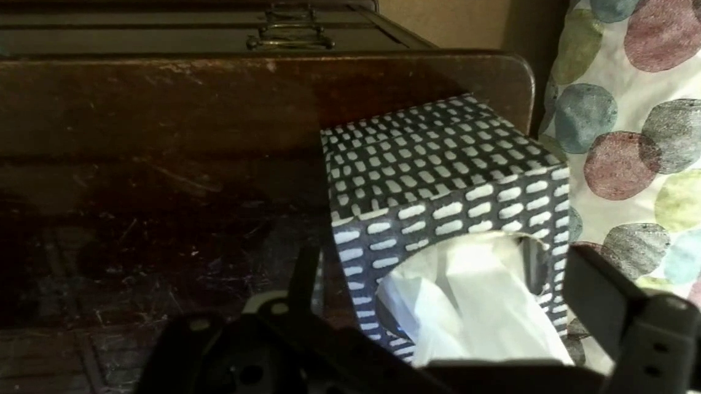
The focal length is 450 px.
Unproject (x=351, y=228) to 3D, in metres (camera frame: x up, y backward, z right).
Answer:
(-0.014, -0.202, 0.001)

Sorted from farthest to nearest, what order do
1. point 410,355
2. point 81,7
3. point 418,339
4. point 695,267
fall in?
point 695,267, point 81,7, point 410,355, point 418,339

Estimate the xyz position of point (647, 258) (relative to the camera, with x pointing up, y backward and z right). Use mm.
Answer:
(-128, -926, 620)

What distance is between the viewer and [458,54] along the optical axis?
30.7 cm

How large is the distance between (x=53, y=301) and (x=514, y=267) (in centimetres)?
35.0

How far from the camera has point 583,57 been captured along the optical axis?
2.902ft

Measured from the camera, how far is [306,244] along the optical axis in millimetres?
368

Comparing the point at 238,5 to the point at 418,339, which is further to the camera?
the point at 238,5

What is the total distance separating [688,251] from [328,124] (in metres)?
0.92

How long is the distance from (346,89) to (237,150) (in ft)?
0.29

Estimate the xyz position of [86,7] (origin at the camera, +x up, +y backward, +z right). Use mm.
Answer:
(341, -829, -474)

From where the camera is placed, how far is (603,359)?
3.400ft

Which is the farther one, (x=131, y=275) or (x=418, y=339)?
(x=131, y=275)

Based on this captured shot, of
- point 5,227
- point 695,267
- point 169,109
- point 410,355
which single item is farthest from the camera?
point 695,267

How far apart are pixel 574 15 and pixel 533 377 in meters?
1.00

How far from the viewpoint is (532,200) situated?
0.21 m

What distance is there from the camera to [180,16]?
0.68 metres

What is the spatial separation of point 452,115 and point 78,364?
37.9 centimetres

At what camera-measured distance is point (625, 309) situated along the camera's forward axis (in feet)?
0.41

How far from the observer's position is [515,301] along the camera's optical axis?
0.684 feet

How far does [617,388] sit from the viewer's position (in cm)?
7.9

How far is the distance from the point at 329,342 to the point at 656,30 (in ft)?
2.99

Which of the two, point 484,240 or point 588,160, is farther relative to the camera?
point 588,160
